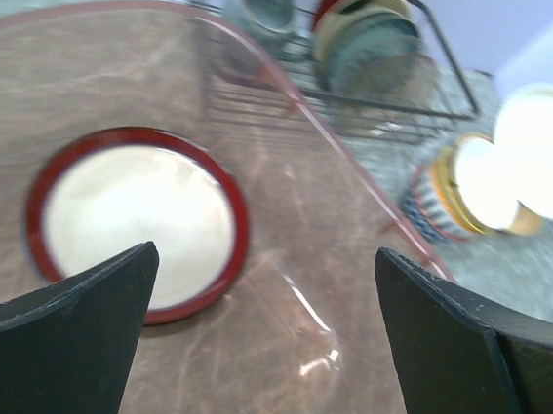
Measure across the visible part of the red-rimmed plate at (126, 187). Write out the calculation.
Physical size ~ 19.8 cm
Opposite edges: (39, 174), (241, 266)
Size in pixels = sqrt((241 - 39)**2 + (266 - 174)**2) = 222 px
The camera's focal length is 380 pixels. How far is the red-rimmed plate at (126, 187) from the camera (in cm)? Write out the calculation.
Depth = focal length * physical size / size in pixels = 380 * 19.8 / 222 = 33.9 cm
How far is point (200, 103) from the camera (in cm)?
48.8
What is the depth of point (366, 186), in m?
0.321
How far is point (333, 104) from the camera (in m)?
0.549
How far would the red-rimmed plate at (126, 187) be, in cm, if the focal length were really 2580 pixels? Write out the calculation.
Depth = focal length * physical size / size in pixels = 2580 * 19.8 / 222 = 230.1 cm
